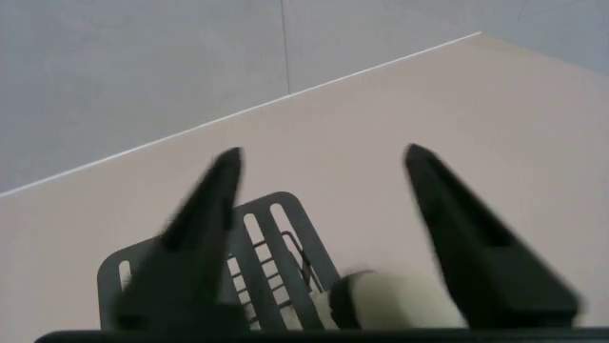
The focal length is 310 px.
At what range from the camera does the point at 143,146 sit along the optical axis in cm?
47.5

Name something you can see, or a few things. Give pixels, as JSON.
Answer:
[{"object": "white handle", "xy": [382, 300]}]
